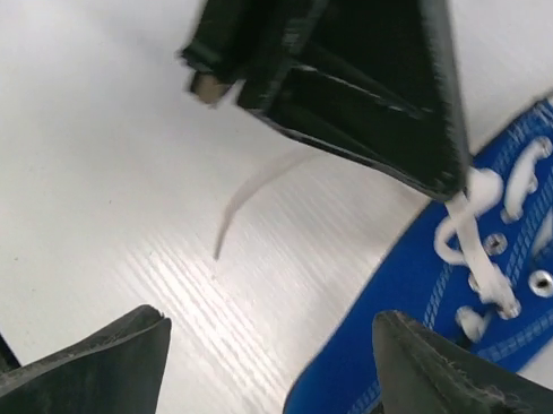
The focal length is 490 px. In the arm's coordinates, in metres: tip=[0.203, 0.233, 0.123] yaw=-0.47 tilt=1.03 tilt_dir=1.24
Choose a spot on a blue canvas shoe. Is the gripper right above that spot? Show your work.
Blue canvas shoe: at (508, 255)
Going straight down, the gripper lands at: (320, 325)
Error right in the image ≈ 0.083 m
Error up in the image ≈ 0.028 m
Image right, in the arm's axes = (cos(yaw), sin(yaw)) = (cos(-0.47), sin(-0.47)) = (0.892, -0.453)
Image up, in the arm's axes = (-sin(yaw), cos(yaw)) = (0.453, 0.892)
Move = error right × image right + error up × image up = 0.083 × (0.892, -0.453) + 0.028 × (0.453, 0.892) = (0.087, -0.013) m
New position = tip + move = (0.203, 0.233) + (0.087, -0.013) = (0.290, 0.220) m
Distance to move = √(0.087² + (-0.013)²) = 0.088 m
Lined up (within 0.02 m)? 0.088 ≥ 0.02, so no
